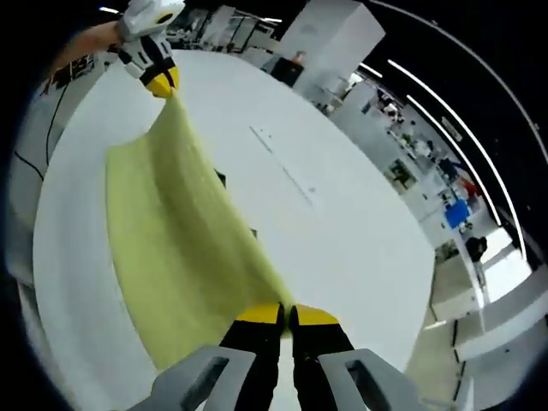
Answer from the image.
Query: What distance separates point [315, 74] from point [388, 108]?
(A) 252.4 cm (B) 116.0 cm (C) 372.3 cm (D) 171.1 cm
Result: (A)
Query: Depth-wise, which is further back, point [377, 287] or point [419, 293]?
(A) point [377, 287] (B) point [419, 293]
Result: (B)
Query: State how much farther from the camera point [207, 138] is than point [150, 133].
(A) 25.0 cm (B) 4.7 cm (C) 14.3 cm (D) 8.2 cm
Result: (C)
